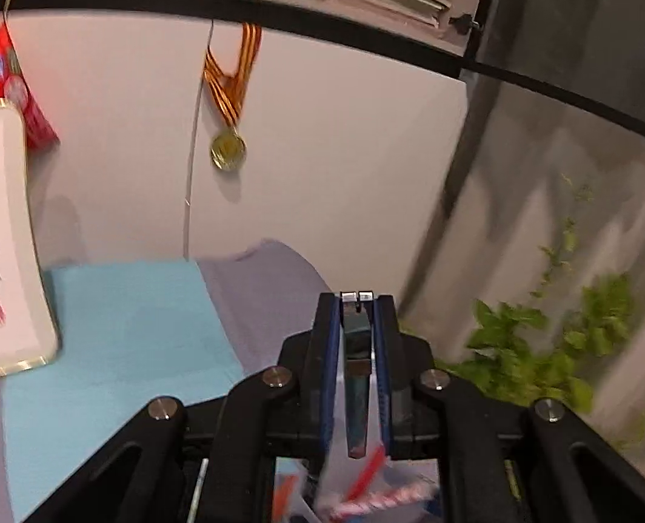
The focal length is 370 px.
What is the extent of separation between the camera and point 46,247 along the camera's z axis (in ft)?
1.75

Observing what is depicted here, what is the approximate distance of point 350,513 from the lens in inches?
7.62

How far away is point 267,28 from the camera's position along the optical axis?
0.50 metres

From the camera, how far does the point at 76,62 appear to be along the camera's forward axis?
0.40 metres

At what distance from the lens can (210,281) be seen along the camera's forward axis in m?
0.46

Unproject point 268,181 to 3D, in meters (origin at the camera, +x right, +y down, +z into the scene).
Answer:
(-0.096, -0.139, 0.640)

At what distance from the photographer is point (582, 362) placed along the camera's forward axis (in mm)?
535

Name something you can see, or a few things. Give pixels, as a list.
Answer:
- flat metal ruler (357,399)

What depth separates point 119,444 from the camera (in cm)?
5.9

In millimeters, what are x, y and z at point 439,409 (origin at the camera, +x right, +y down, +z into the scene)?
(23, 31, 70)

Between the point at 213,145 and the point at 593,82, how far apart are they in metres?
0.66

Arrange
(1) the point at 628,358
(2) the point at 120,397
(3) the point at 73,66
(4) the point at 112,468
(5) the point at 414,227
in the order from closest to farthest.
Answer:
1. (4) the point at 112,468
2. (2) the point at 120,397
3. (3) the point at 73,66
4. (1) the point at 628,358
5. (5) the point at 414,227

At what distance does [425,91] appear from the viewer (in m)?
0.65

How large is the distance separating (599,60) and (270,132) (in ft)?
1.96

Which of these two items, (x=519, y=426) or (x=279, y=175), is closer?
(x=519, y=426)

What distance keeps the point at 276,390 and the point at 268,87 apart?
0.56 m

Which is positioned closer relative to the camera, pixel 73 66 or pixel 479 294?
pixel 73 66

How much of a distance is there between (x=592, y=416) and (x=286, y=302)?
0.62m
